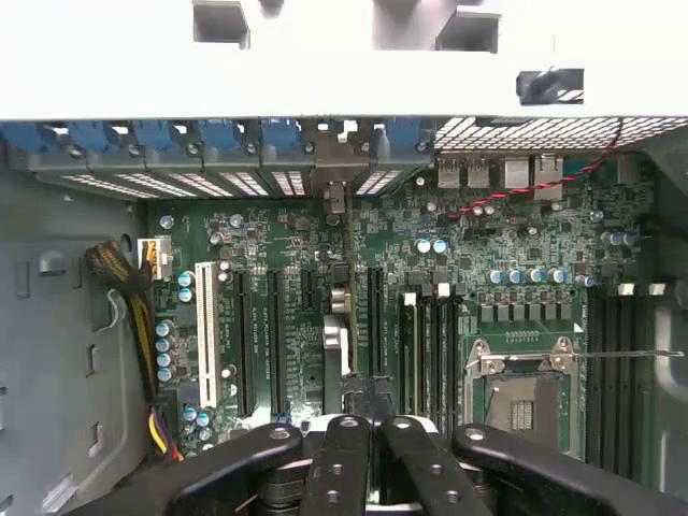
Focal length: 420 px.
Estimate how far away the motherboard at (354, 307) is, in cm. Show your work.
Physical size: about 27.5 cm
Opposite edges: (155, 307), (590, 309)
Size in the image = sqrt((590 - 155)^2 + (309 - 307)^2) = 435 px
Depth = focal length * physical size / size in the image = 420 * 27.5 / 435 = 26.6 cm
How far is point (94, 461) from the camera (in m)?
0.199
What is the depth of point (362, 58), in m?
0.109
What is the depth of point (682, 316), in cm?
26.1
